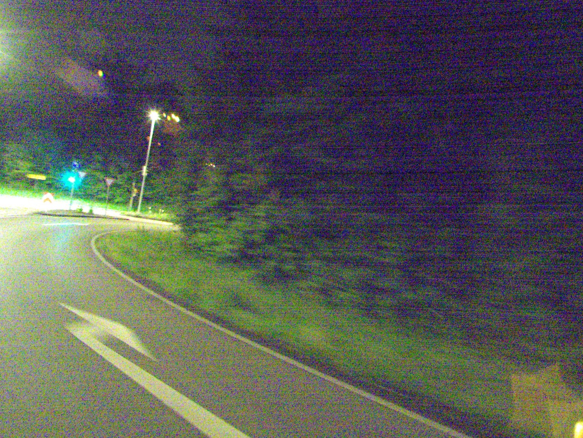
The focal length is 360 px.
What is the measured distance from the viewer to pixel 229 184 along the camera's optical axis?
12262mm

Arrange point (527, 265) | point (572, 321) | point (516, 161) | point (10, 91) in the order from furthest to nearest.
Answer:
point (10, 91) > point (516, 161) > point (527, 265) > point (572, 321)

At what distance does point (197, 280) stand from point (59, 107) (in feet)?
237

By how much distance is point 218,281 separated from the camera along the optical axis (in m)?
8.80

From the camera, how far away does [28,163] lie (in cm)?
5005

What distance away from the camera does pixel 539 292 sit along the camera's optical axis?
5527 millimetres

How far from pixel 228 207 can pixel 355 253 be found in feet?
20.6

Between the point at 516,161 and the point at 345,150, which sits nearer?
the point at 516,161

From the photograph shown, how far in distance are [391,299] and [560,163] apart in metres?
5.33

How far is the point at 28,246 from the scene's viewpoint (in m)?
10.5

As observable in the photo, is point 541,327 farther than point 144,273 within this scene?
No

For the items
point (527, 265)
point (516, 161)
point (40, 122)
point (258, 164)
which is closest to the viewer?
point (527, 265)

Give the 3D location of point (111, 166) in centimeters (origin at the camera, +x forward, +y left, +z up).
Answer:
(5536, 2699, 751)

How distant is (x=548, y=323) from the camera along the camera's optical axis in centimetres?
563

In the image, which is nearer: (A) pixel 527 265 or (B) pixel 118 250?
(A) pixel 527 265

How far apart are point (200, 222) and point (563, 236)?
12373 mm

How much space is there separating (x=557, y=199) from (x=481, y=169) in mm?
2284

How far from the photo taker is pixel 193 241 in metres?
14.6

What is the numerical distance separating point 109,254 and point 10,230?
217 inches

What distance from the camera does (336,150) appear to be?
1065 centimetres

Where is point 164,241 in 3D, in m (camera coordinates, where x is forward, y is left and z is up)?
(19.13, 6.68, -1.12)

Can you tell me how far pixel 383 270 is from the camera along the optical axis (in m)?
7.88

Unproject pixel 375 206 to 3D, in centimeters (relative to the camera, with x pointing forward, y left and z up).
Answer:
(914, -215, 31)
